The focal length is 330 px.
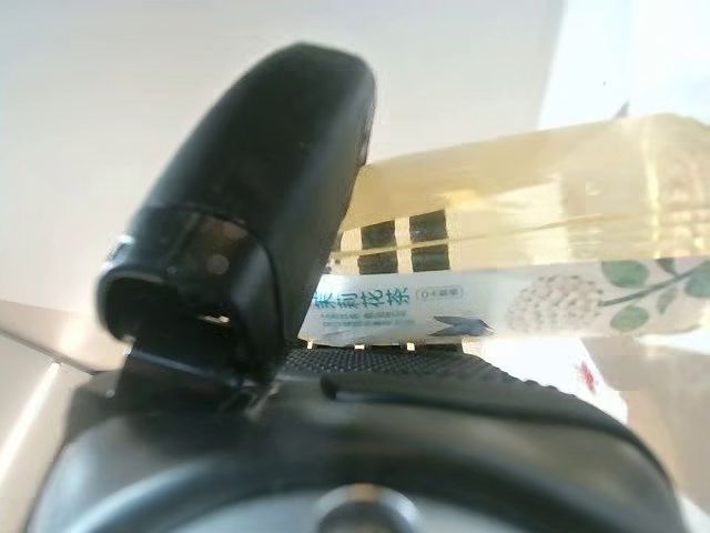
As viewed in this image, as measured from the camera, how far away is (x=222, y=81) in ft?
0.682

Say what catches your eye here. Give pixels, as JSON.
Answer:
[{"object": "bottle", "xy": [533, 243]}]

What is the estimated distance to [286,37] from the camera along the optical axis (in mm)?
187
